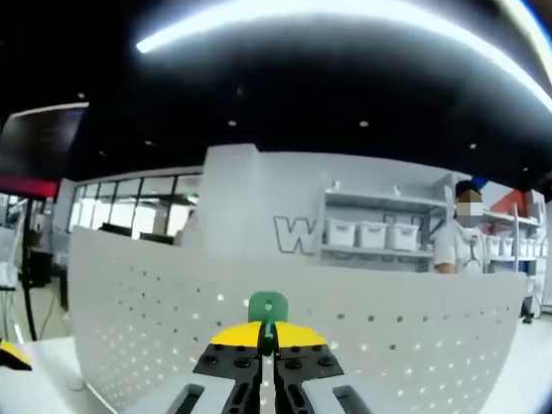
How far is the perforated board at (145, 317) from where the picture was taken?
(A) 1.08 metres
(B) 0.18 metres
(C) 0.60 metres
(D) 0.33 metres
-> B
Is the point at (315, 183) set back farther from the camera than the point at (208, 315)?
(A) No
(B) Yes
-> B
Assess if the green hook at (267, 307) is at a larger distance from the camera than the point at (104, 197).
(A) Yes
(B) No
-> B
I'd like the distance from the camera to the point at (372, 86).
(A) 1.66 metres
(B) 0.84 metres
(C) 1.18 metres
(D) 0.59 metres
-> A
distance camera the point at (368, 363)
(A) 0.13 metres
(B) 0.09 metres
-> A
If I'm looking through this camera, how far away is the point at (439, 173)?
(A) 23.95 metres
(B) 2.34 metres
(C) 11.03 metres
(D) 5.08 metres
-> B
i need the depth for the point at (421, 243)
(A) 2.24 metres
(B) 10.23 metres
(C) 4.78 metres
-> A
